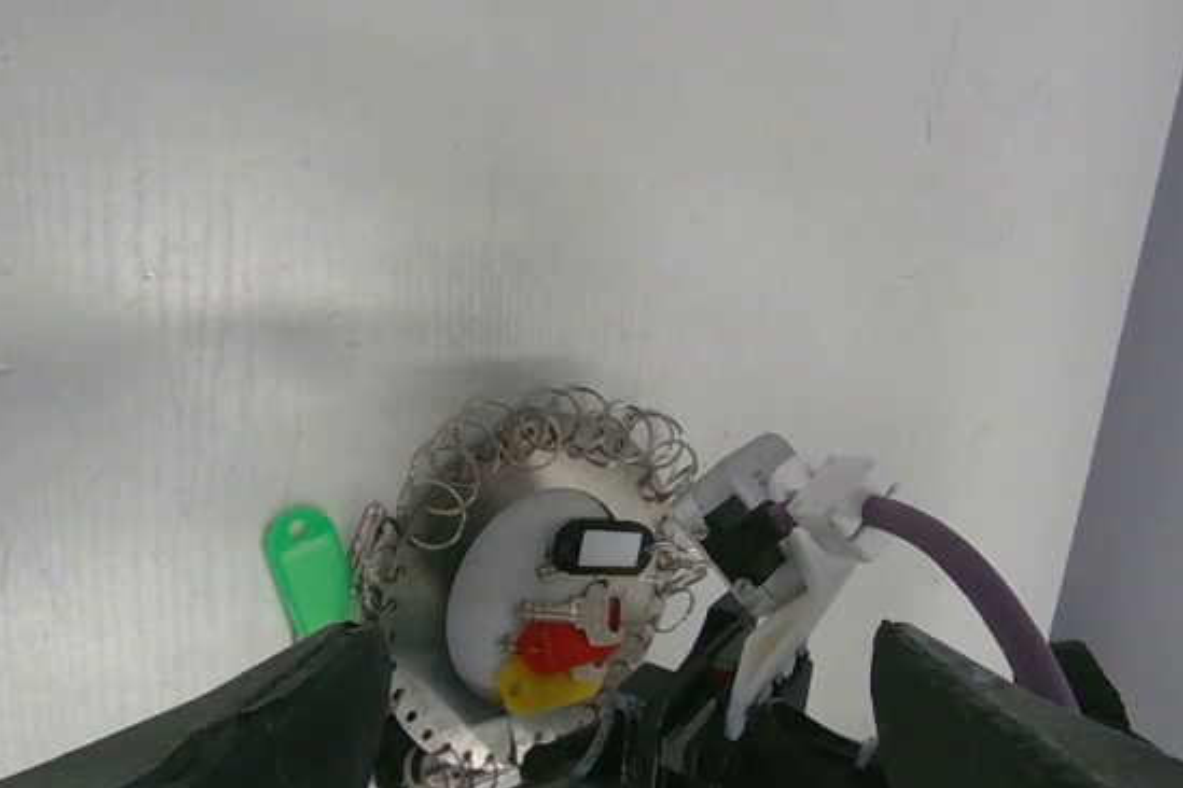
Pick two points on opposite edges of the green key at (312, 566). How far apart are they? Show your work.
Actual size ≈ 2.3 cm
Edges: (275, 580), (346, 555)
Size in pixels = √((346 − 275)² + (580 − 555)²) = 75 px
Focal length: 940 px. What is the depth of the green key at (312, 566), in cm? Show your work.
Distance = focal length × actual size ÷ size in pixels = 940 × 2.3 ÷ 75 = 28.8 cm
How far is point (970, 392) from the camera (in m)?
0.533
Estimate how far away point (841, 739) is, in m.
0.273
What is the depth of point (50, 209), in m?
0.227
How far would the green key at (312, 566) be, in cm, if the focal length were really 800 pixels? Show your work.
Distance = focal length × actual size ÷ size in pixels = 800 × 2.3 ÷ 75 = 24.5 cm
